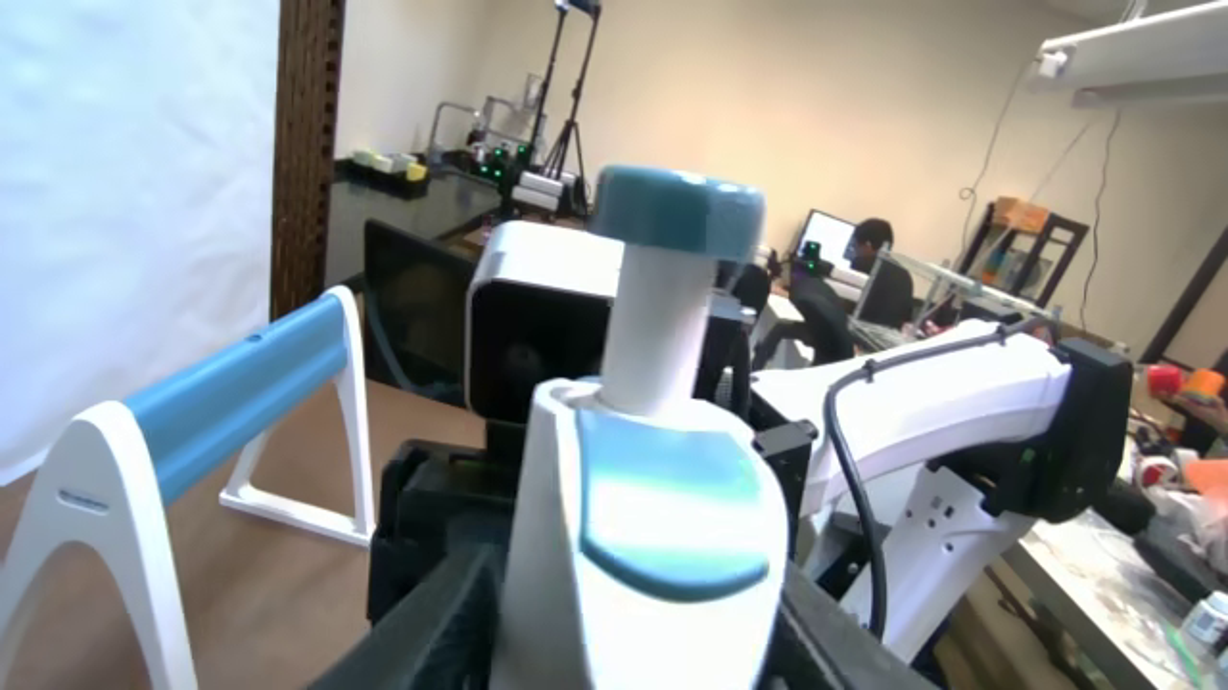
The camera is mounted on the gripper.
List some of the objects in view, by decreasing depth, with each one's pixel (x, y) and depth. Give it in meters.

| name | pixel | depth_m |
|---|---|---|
| wooden frame | [1077, 230] | 3.011 |
| cardboard box | [1017, 213] | 2.920 |
| black monitor | [415, 288] | 1.130 |
| wooden frame | [311, 31] | 0.937 |
| white and blue rack | [106, 483] | 0.331 |

